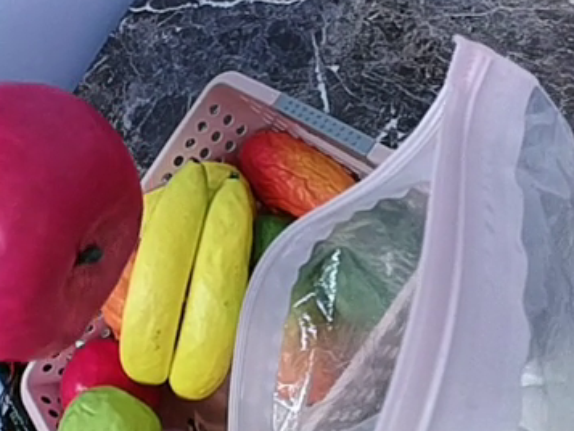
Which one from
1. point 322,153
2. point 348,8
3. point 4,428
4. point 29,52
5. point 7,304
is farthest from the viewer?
point 29,52

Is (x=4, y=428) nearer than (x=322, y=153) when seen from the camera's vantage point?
No

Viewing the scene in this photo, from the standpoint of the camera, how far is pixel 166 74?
550mm

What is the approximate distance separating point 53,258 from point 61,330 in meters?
0.026

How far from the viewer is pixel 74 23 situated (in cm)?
63.8

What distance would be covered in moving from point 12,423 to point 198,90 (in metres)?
0.396

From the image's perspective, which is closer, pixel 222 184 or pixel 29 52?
pixel 222 184

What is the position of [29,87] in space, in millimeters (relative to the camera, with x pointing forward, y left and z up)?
(133, 68, 34)

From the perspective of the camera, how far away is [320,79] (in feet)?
1.435

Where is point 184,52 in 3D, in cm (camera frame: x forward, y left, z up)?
(54.7, 10.6, 16.9)

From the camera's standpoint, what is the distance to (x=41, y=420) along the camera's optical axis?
0.359 metres

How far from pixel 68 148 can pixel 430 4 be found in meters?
0.358

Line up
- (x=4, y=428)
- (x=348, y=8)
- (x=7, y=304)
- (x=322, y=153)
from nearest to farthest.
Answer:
(x=7, y=304) < (x=322, y=153) < (x=348, y=8) < (x=4, y=428)

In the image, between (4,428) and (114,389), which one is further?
(4,428)

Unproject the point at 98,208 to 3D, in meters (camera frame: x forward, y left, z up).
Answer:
(0.131, 0.046, 0.002)

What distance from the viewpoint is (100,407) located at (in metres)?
0.311

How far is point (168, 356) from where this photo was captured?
33.1 centimetres

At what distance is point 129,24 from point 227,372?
0.460 metres

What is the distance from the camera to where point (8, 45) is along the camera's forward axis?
587 millimetres

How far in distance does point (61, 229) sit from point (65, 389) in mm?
293

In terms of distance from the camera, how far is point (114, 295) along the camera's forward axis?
1.176ft

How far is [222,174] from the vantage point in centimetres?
35.2

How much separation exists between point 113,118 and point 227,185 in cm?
29.2
